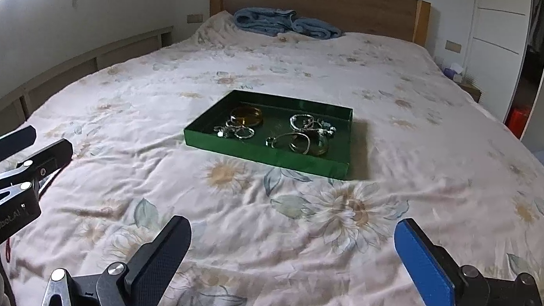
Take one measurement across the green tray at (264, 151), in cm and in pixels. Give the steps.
True size ≈ 31.5 cm
Edge pixels: (198, 116), (351, 145)
Size in the image = sqrt((351 - 198)^2 + (145 - 116)^2) = 156 px
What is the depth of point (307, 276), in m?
0.237
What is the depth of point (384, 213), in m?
0.319
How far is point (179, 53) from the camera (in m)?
1.150
